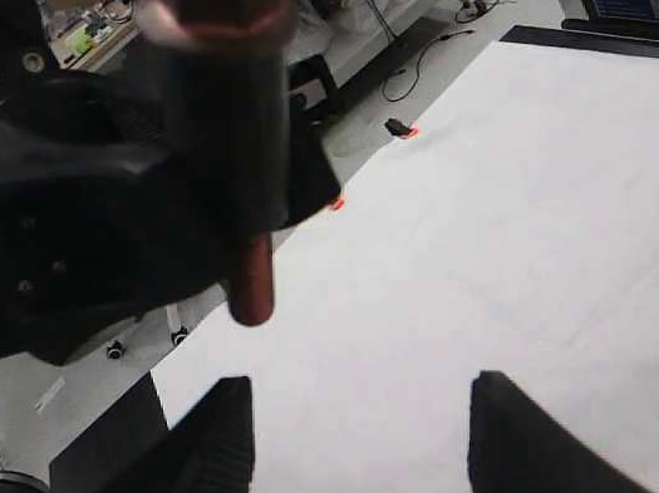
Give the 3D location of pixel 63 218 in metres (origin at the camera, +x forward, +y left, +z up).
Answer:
(0.106, 0.044, 0.005)

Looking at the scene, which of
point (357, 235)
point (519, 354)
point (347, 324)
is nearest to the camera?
point (519, 354)

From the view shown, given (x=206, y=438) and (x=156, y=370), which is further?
(x=156, y=370)

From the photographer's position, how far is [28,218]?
106mm

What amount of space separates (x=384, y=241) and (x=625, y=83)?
0.28 metres

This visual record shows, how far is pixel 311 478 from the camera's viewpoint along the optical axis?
50.4 cm

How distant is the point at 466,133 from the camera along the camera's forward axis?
0.69m

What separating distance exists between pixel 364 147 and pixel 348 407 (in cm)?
192.5

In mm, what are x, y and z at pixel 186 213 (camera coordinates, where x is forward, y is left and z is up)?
(101, 23, 5)

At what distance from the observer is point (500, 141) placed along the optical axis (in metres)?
0.65

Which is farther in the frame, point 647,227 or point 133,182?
point 647,227

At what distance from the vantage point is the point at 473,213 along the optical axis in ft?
1.97

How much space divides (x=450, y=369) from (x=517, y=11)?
222.9 centimetres

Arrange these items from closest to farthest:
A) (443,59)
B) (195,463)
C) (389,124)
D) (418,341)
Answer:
(195,463), (418,341), (389,124), (443,59)

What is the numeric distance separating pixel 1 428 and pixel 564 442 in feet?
9.98

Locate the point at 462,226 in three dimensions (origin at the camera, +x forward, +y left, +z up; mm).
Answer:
(596, -129, 19)

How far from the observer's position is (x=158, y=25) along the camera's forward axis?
0.275ft

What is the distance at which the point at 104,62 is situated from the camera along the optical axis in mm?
2715

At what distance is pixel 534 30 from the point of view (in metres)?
0.76

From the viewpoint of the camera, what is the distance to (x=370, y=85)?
2.70 m

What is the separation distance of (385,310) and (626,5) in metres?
0.45

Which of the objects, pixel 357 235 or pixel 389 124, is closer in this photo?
pixel 357 235

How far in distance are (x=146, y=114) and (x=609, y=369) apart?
0.38 m
